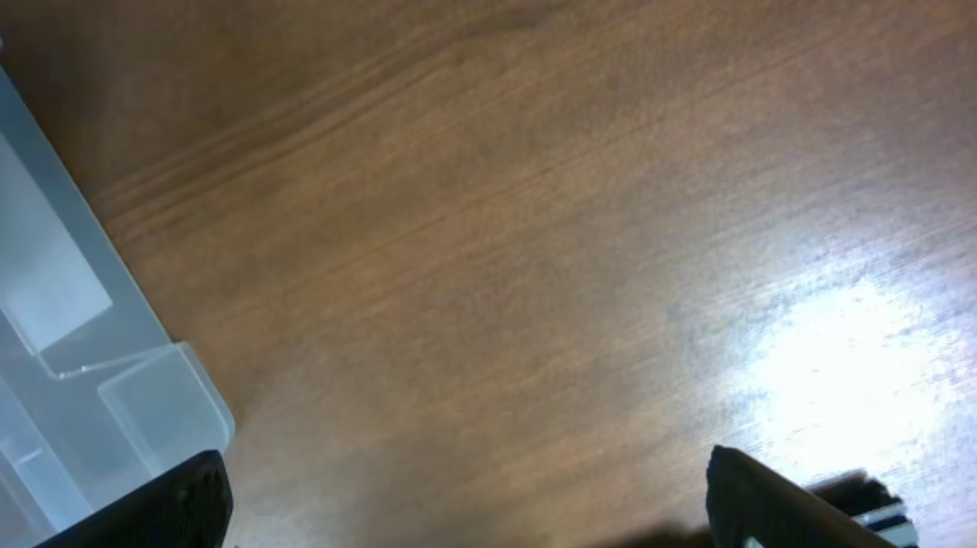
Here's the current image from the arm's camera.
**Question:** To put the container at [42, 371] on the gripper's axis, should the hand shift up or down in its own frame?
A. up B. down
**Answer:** B.

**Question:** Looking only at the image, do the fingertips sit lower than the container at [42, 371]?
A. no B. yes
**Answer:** B.

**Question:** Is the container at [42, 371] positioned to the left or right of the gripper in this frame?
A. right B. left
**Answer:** B.

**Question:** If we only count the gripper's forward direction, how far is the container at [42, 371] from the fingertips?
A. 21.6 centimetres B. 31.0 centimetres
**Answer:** A.

